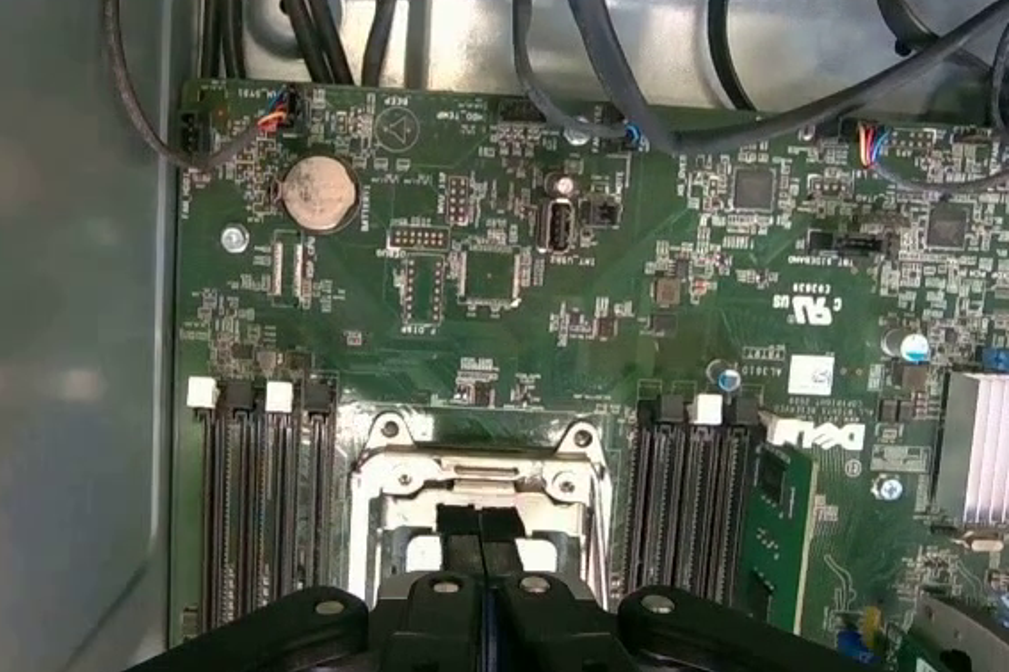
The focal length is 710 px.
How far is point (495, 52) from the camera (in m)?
0.212
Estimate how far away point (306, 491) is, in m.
0.206
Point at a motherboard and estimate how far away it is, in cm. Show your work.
Position in the image: (452, 303)
Opposite edges: (174, 360), (977, 385)
Apparent size = √((977 - 174)² + (385 - 360)²) = 803 px
Actual size ≈ 23.1 cm
Distance from the camera = focal length · actual size / apparent size = 710 · 23.1 / 803 = 20.4 cm
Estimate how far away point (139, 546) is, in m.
0.192
